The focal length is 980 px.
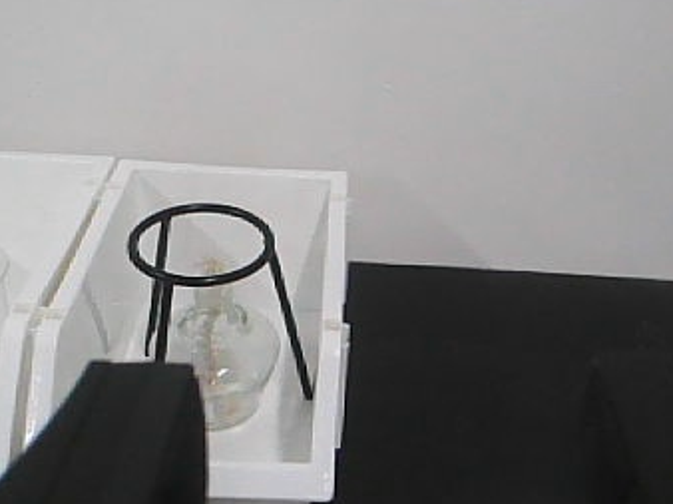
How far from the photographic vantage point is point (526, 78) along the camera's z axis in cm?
69.7

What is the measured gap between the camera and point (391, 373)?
2.222 ft

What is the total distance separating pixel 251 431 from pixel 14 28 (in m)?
0.324

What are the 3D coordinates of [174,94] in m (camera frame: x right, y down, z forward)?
(-0.117, -0.114, 0.716)

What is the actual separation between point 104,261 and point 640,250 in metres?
0.416

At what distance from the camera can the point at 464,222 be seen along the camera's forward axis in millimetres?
765

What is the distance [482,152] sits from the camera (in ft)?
2.398

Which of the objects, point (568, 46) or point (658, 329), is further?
point (658, 329)

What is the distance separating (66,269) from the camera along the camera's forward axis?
584mm

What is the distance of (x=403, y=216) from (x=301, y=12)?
181 millimetres

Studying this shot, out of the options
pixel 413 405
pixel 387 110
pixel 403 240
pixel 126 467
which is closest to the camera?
pixel 126 467

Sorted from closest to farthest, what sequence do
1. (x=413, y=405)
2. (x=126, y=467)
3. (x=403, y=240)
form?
(x=126, y=467) < (x=413, y=405) < (x=403, y=240)

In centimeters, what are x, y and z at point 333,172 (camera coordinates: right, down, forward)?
(-0.1, -5.4, 68.0)

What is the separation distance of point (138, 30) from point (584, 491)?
0.423 metres

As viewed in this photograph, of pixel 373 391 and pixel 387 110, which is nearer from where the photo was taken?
pixel 373 391

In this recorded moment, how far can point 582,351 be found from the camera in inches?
27.71

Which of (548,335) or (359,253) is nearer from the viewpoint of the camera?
(548,335)

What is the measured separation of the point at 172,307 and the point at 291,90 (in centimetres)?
21.1

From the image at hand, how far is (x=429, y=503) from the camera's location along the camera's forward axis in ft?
1.911

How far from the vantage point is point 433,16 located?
2.215 feet

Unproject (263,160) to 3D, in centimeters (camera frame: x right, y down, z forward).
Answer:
(-5.4, -6.8, 74.3)

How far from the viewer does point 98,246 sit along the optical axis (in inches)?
23.31

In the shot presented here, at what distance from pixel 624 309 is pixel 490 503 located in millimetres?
232
